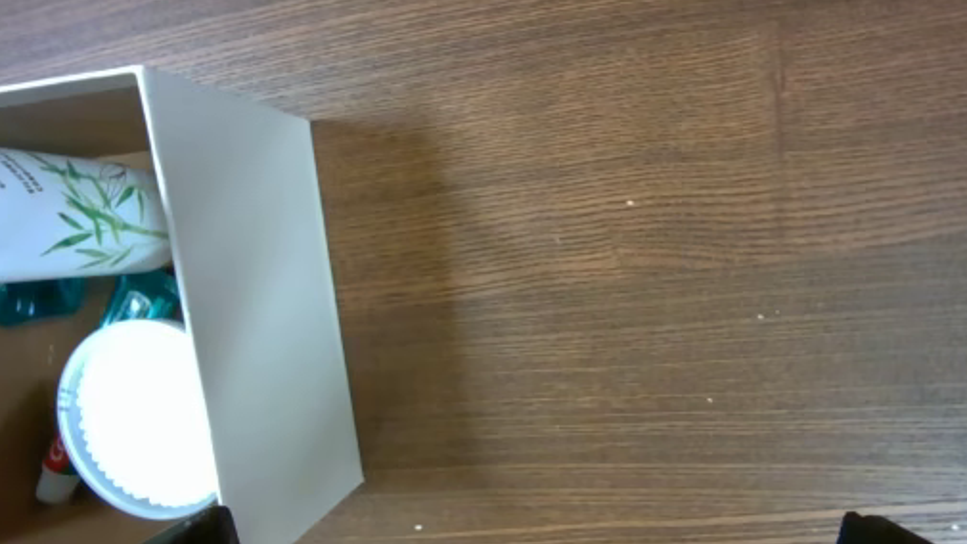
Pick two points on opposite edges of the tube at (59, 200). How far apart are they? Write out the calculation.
Actual size ~ 4.7 cm
Edges: (59, 156), (59, 278)
Apparent size = 278 - 156 = 122 px
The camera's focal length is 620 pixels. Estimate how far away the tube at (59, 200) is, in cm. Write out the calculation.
Distance from the camera = focal length * actual size / apparent size = 620 * 4.7 / 122 = 23.9 cm
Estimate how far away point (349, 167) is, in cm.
30.2
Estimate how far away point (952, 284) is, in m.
0.268
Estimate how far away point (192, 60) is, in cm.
30.7
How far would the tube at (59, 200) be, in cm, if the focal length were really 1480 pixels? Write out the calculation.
Distance from the camera = focal length * actual size / apparent size = 1480 * 4.7 / 122 = 57.0 cm
